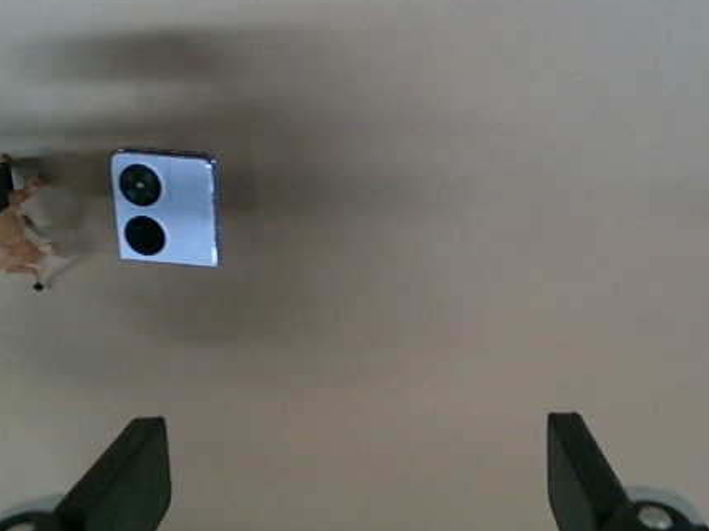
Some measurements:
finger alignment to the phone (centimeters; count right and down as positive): [-15.5, -1.3]
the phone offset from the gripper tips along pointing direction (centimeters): 30.4
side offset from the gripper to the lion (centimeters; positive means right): -26.7
